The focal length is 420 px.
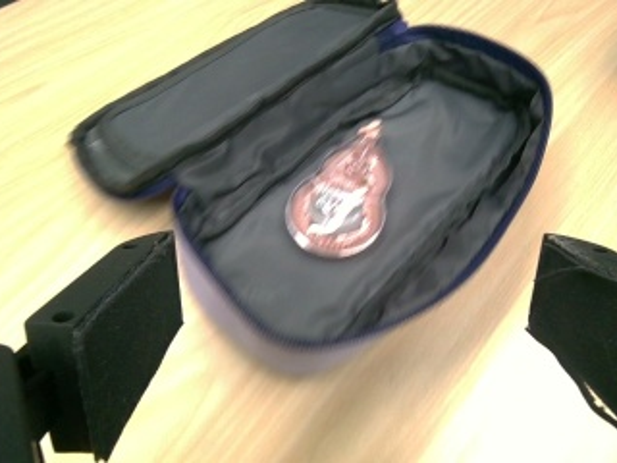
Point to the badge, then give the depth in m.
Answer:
(340, 197), 0.242 m

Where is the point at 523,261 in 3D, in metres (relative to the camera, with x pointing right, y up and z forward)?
(0.118, -0.016, 0.226)

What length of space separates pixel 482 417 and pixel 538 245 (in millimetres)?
101

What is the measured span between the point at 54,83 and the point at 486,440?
0.357 metres

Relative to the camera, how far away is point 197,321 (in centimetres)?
21.4

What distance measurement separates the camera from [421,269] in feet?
0.721

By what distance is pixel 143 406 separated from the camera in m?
0.194

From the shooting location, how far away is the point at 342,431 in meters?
0.186

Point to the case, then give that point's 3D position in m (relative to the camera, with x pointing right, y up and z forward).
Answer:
(448,124), at (0.089, 0.068, 0.264)

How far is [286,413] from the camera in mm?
191

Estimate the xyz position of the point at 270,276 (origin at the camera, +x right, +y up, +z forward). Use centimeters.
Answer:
(-2.0, -2.4, 22.2)

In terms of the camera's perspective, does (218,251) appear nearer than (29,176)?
Yes

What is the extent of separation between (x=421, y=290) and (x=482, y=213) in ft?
0.190

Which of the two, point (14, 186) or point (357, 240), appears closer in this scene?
point (357, 240)

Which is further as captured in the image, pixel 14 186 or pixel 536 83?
pixel 14 186

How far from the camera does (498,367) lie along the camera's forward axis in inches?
7.81

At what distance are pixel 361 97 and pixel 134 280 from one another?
0.757 ft

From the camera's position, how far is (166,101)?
0.851 ft

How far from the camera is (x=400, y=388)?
0.195 meters
